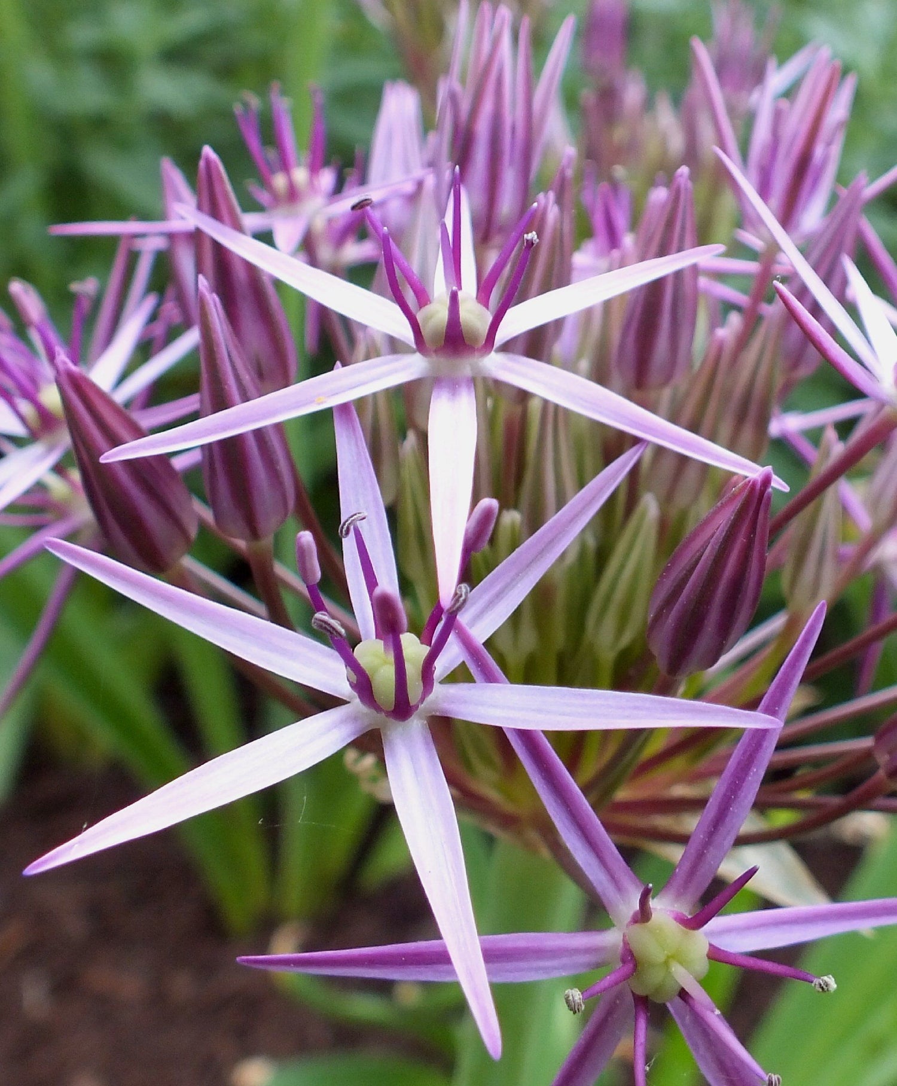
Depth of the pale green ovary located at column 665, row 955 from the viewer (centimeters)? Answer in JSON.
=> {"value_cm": 7.0}
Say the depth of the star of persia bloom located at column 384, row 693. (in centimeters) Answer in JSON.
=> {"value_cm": 7.3}
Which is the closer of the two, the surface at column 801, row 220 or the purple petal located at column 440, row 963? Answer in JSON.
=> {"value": "purple petal located at column 440, row 963"}
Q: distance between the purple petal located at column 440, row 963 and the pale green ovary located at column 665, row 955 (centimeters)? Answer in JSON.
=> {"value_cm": 1.1}
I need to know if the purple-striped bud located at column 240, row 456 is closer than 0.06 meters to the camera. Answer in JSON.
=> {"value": false}
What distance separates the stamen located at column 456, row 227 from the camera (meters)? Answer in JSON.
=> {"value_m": 0.084}
